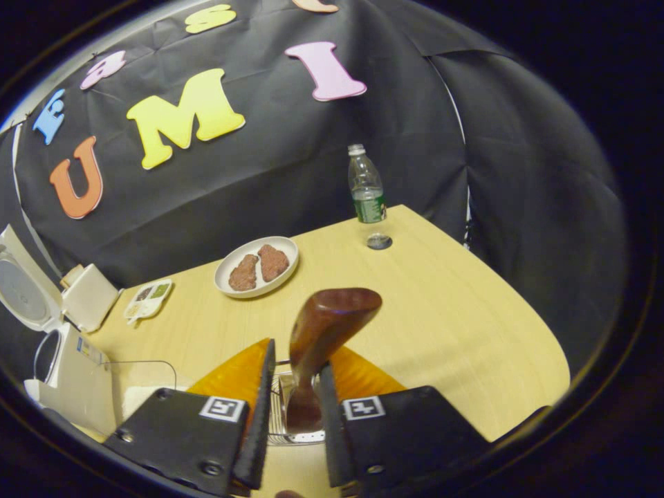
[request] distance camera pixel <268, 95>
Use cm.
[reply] 49.0 cm.
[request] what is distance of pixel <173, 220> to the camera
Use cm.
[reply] 56.4 cm.
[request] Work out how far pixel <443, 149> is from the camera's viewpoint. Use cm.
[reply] 67.4 cm.
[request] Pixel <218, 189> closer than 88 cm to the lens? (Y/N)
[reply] Y.
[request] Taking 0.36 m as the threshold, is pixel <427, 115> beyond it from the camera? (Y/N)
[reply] Y.
